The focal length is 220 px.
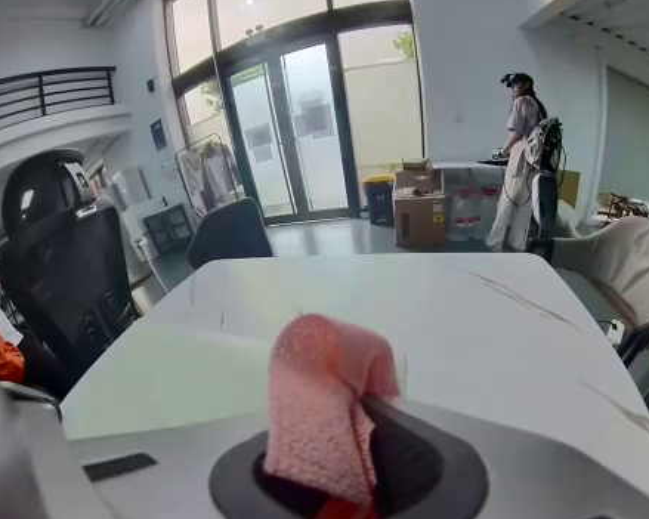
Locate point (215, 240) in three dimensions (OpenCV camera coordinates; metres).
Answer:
(-0.484, -0.090, 0.964)

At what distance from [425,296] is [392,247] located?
2.031m

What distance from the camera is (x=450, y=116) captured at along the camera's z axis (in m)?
2.073

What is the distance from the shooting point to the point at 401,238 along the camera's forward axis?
7.039ft

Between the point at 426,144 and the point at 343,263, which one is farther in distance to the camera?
the point at 426,144

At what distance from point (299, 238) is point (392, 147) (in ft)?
5.567

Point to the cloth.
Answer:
(317,423)

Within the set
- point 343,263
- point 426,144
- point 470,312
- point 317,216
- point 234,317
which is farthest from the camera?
point 317,216

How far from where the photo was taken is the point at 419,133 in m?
2.486

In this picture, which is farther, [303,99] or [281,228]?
[281,228]

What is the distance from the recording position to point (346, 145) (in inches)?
110.48

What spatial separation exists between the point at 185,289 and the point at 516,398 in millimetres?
548

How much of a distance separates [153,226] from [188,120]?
6.224 feet

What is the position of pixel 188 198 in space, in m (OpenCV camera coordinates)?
(-2.244, -1.020, 3.463)

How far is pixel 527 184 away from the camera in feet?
4.349

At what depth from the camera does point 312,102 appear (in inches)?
105.58

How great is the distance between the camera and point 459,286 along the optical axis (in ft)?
0.879

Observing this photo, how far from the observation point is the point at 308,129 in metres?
2.858
